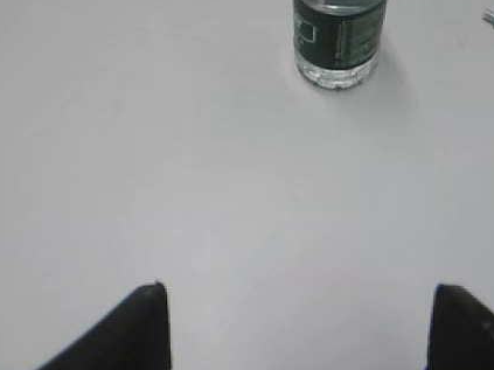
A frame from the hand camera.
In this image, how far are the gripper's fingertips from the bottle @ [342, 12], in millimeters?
243
